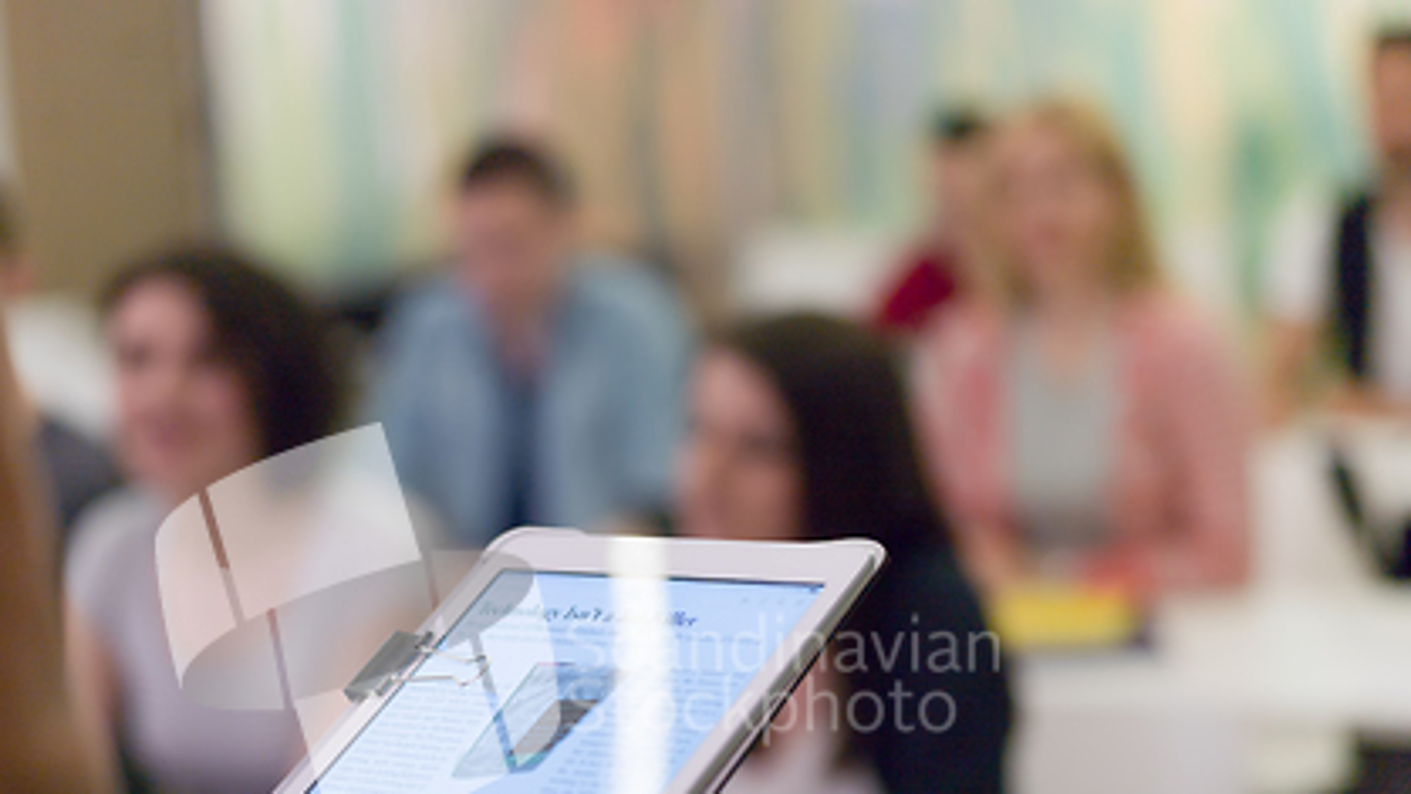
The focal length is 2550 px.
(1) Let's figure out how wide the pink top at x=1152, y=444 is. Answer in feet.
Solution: Close to 1.3 feet.
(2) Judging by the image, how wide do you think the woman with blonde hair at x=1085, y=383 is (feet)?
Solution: Somewhere near 1.3 feet.
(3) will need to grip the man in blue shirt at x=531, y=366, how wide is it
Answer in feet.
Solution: That'd be about 1.5 feet.
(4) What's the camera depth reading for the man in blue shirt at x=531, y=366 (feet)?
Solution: Depth: 12.1 feet.
